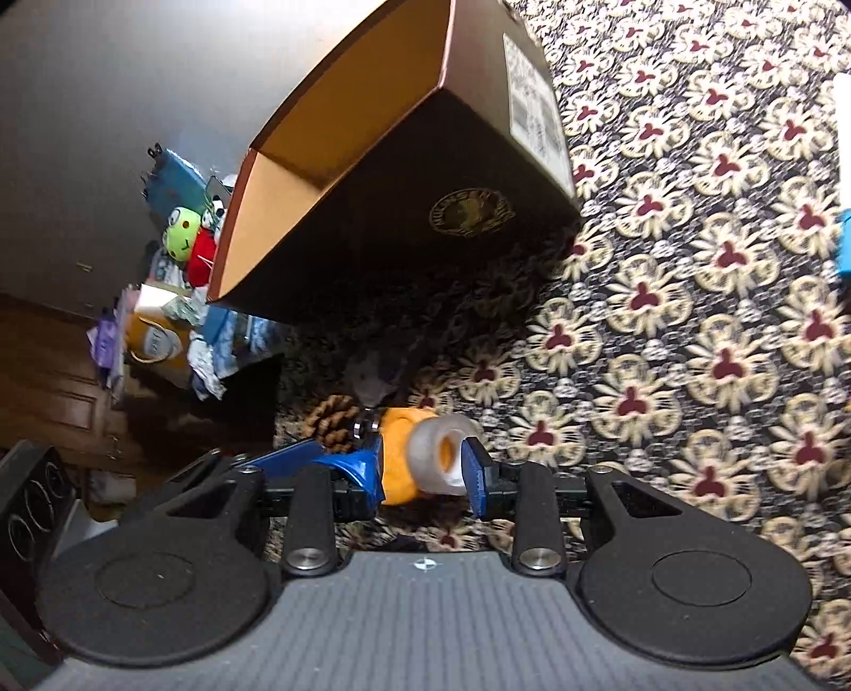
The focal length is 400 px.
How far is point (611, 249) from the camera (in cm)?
18.3
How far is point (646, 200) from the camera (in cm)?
17.2
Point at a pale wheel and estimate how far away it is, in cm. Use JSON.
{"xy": [442, 457], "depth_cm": 19.1}
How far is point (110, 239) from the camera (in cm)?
102.7
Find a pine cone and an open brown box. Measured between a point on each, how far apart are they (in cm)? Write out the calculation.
Pine cone: pixel (333, 420), depth ~ 26.2 cm
Open brown box: pixel (399, 160), depth ~ 15.5 cm
Difference across the image ~ 14.0 cm
Depth difference = 26.2 - 15.5 = 10.7 cm
Total distance = sqrt(difference across the image**2 + depth difference**2) = sqrt(14.0**2 + 10.7**2) = 17.6 cm
